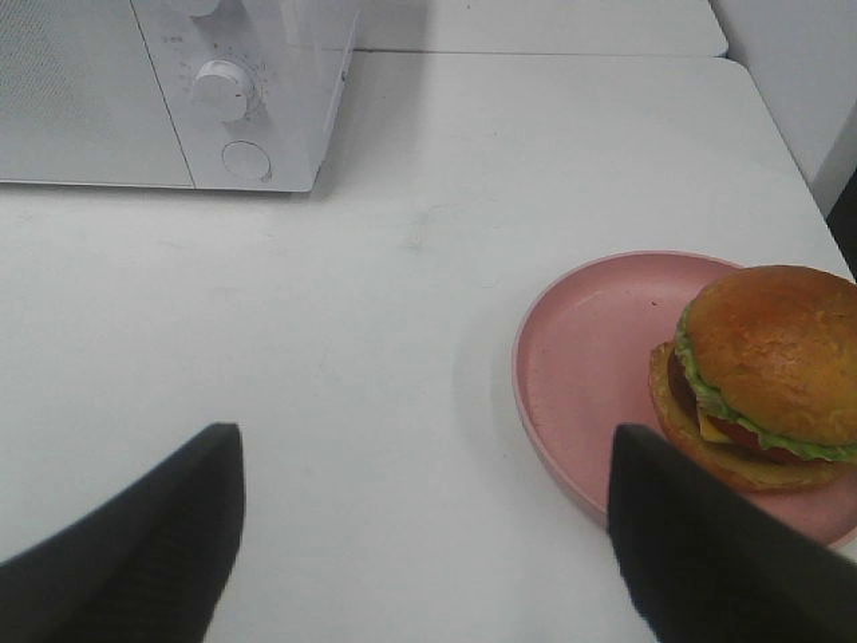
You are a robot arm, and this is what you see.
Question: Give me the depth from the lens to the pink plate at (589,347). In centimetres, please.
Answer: 43.6cm

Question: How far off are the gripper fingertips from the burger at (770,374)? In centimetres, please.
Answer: 25.5cm

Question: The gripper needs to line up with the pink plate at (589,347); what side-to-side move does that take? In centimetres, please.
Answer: right 11.1cm

